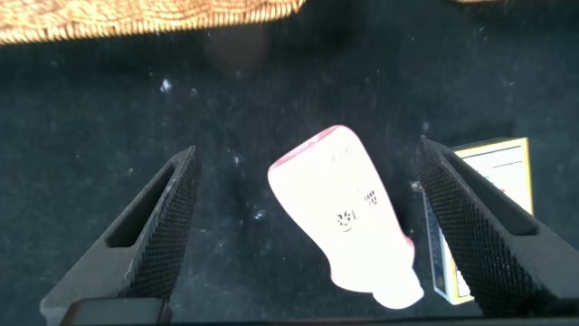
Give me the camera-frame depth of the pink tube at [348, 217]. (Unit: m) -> 0.153 m
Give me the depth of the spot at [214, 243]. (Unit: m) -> 0.170 m
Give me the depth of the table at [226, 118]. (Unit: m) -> 0.165 m
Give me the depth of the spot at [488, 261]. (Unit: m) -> 0.076 m
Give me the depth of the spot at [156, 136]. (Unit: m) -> 0.160 m
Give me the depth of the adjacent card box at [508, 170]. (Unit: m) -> 0.177 m
